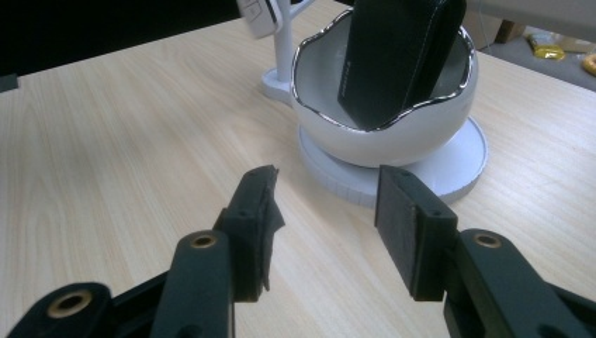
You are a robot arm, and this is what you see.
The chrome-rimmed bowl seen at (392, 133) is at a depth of 186 mm.
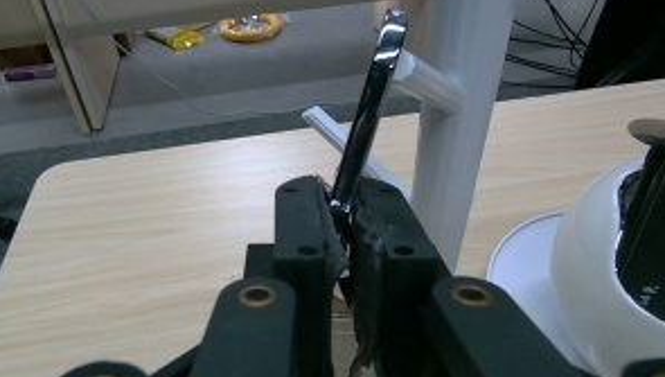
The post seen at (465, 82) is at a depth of 136 mm.
